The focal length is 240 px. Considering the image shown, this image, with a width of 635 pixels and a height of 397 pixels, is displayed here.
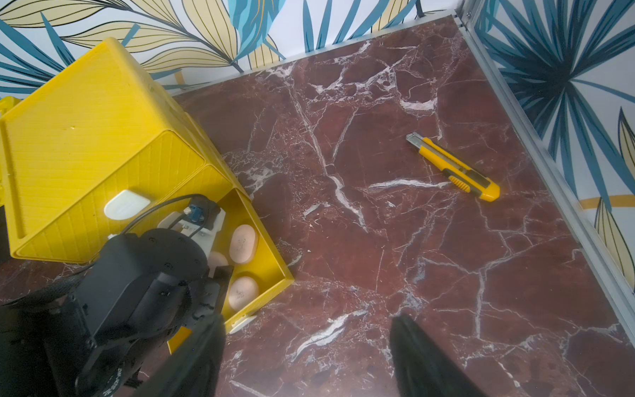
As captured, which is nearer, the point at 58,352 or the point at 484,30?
the point at 58,352

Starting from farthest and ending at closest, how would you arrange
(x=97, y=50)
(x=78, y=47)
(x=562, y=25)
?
(x=78, y=47), (x=562, y=25), (x=97, y=50)

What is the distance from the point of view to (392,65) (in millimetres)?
496

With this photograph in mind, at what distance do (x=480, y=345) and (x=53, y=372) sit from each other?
1.440 feet

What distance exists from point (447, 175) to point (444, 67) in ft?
0.726

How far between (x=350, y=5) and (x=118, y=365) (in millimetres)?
639

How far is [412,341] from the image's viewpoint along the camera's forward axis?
0.267 ft

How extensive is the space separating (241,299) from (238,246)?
0.077 m

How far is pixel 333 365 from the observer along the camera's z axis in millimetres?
346

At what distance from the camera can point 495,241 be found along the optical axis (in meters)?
0.367

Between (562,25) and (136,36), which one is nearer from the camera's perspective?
(562,25)

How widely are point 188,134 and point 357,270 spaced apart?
0.306 m

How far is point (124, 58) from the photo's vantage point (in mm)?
283

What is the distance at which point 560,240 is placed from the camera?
1.169 ft

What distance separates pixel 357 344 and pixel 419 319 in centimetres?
9.3

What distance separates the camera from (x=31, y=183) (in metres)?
0.242

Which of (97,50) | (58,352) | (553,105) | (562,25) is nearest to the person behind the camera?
(58,352)

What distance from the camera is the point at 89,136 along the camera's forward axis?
25.2 centimetres

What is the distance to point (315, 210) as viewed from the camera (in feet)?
1.386

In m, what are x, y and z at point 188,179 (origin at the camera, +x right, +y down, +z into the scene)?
(-0.166, -0.023, 0.297)

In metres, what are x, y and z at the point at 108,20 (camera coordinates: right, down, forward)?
(-0.410, -0.325, 0.433)

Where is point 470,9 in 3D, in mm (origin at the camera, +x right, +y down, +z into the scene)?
(335, -389, 528)

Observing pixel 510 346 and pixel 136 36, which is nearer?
pixel 510 346
